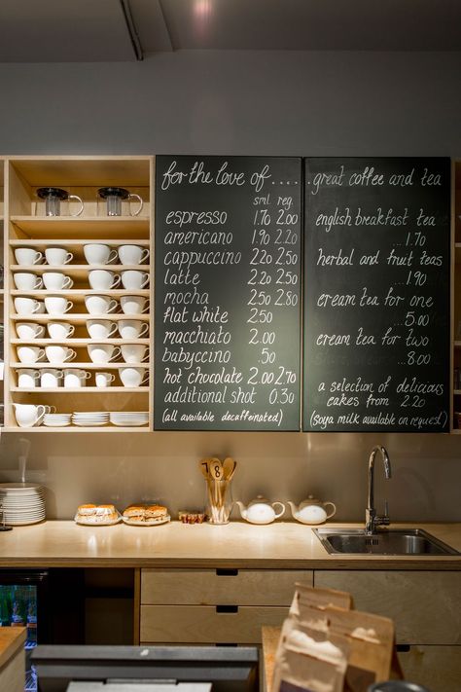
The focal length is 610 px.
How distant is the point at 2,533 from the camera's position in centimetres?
269

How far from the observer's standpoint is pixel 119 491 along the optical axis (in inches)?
119

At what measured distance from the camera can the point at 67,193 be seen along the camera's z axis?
2889 mm

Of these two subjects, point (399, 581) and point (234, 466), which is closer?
point (399, 581)

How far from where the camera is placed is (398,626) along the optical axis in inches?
93.0

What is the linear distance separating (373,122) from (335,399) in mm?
1415

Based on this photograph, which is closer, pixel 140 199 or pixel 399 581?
pixel 399 581

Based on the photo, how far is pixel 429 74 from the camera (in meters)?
3.06

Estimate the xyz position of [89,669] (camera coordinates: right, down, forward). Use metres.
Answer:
(-0.26, 0.60, 1.14)

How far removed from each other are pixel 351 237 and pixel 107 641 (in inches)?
88.1

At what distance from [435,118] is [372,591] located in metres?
2.24

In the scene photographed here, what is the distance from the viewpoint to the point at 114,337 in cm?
301

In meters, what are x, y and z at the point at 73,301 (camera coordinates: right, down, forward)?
(-0.76, -0.22, 2.95)

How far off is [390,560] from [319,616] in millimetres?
1331

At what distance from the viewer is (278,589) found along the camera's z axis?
2387 millimetres

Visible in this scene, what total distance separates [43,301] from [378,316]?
155 cm

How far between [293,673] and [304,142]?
252 cm

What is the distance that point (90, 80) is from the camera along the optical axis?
10.1ft

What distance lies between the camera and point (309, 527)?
2852 millimetres

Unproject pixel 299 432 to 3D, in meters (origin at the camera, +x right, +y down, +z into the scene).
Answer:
(0.32, 0.40, 2.84)
